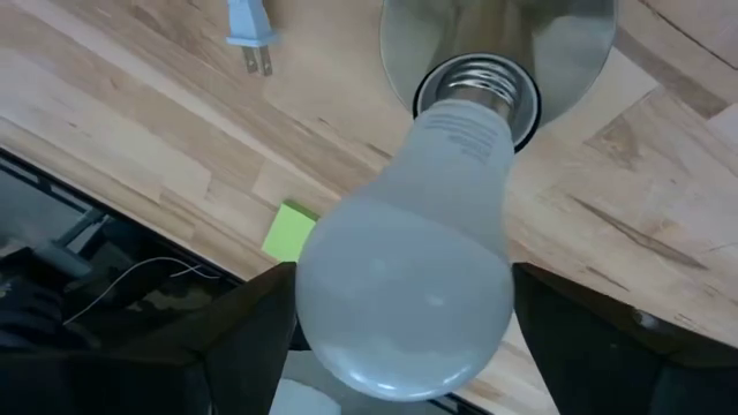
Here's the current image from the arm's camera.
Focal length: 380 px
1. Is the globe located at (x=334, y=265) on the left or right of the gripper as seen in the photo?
Left.
